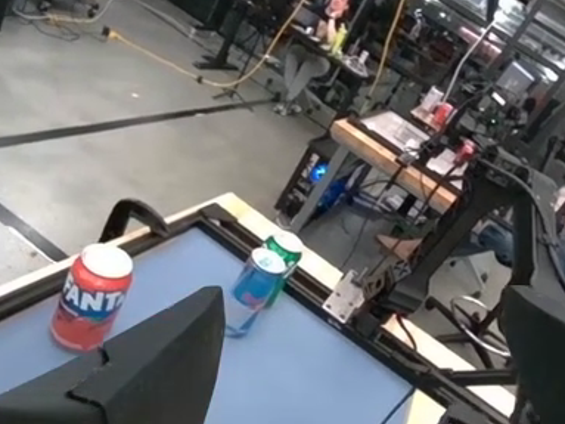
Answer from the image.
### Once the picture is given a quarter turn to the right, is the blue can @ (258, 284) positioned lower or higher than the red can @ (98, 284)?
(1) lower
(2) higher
1

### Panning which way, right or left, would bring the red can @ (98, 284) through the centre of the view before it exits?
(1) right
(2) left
2

